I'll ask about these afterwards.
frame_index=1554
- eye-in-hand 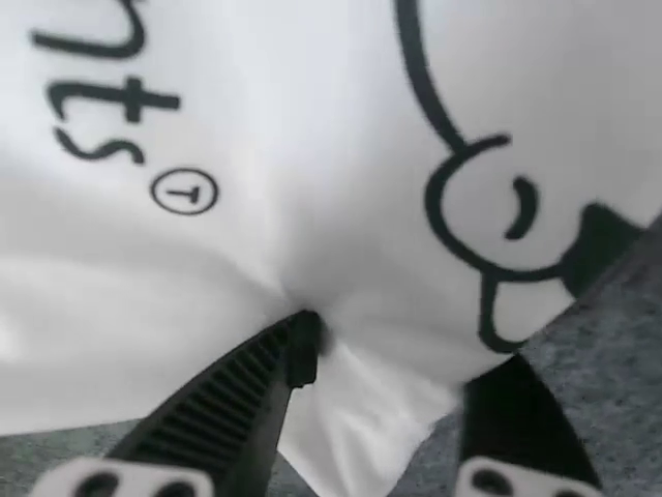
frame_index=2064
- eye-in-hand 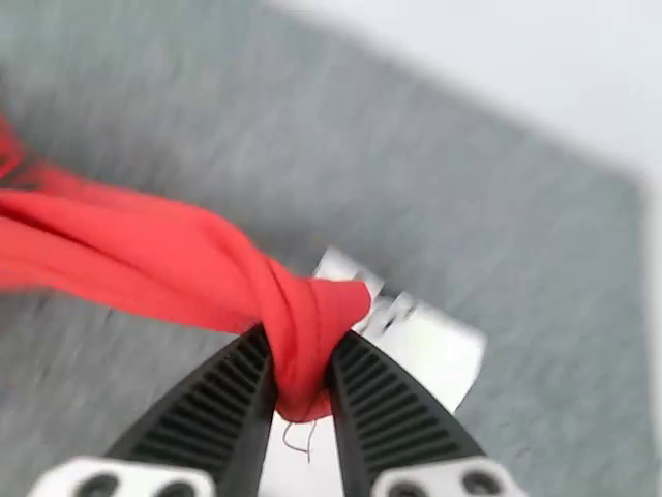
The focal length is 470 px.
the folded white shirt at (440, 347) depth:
14.9 inches
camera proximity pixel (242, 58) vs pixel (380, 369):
pixel (380, 369)
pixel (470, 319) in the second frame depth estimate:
16.2 inches
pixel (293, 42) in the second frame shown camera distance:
17.4 inches
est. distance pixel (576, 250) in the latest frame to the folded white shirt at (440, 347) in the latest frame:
8.3 inches
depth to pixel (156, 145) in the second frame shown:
14.4 inches
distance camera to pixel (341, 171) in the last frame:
16.4 inches
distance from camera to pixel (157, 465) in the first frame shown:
3.0 inches
